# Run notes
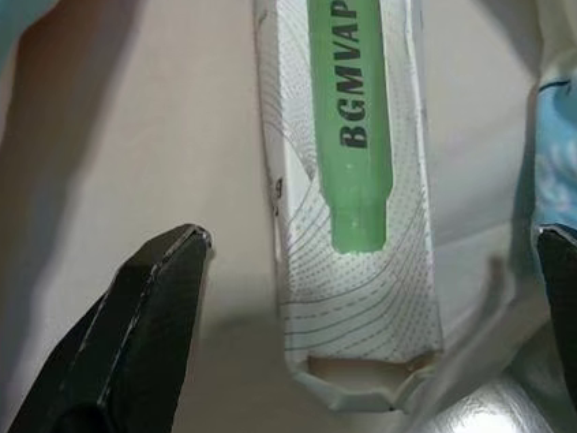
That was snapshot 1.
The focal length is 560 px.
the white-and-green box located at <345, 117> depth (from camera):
11 cm.
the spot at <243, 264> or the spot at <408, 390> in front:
The spot at <408, 390>.
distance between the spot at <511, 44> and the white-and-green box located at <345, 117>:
5 cm.
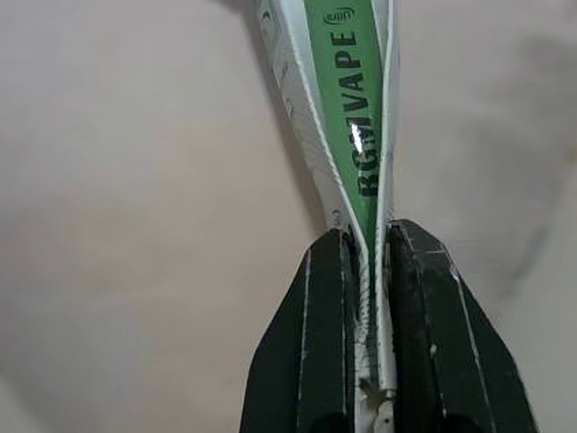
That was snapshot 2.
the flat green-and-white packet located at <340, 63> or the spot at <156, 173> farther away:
The spot at <156, 173>.
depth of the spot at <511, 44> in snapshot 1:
13 cm.
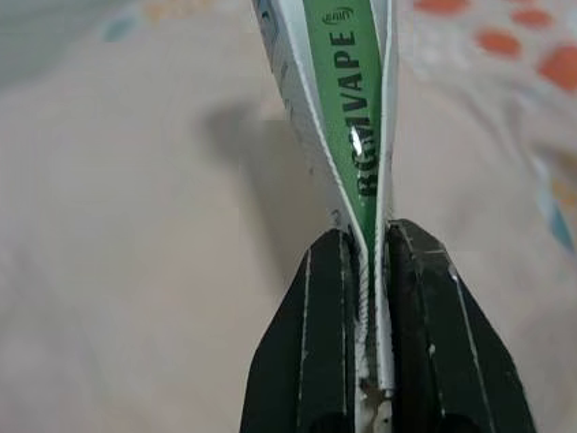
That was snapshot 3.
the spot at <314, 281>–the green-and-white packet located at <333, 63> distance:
6 cm.
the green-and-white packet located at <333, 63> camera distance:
13 cm.
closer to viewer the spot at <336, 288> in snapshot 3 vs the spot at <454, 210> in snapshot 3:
The spot at <336, 288> in snapshot 3.
